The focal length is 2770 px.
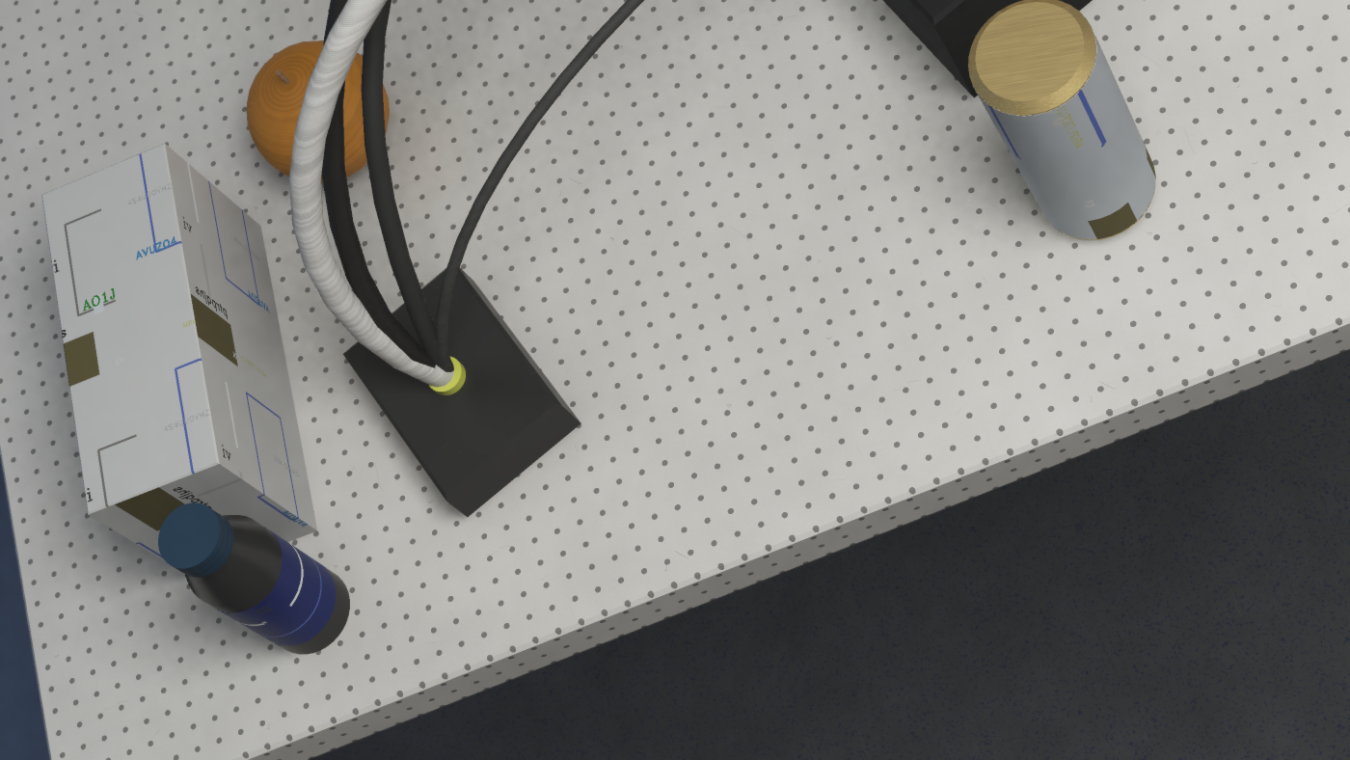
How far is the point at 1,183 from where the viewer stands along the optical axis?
57.46 inches

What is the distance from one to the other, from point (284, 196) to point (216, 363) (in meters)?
0.150

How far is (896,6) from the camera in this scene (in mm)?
1280

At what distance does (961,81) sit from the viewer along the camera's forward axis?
1.269 metres

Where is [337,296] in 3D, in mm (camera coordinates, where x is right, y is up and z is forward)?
(-149, 37, 1221)

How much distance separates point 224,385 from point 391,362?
0.078 m

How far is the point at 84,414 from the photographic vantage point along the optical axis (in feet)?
4.147

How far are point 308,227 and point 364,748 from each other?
3.405 ft

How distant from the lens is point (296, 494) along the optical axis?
130.4 cm

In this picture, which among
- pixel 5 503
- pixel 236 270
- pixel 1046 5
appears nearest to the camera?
pixel 1046 5

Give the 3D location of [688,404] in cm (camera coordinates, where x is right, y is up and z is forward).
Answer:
(0.6, -1.1, 127.0)

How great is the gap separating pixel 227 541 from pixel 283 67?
26.2 cm

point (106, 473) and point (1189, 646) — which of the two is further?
point (1189, 646)

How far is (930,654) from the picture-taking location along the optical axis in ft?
6.647

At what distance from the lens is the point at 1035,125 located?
1.124m

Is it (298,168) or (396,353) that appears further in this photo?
(396,353)

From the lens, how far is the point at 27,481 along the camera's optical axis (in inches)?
54.46

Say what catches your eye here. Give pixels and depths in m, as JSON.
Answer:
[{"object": "can", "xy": [1063, 118], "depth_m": 1.121}, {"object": "box", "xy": [174, 351], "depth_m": 1.259}]
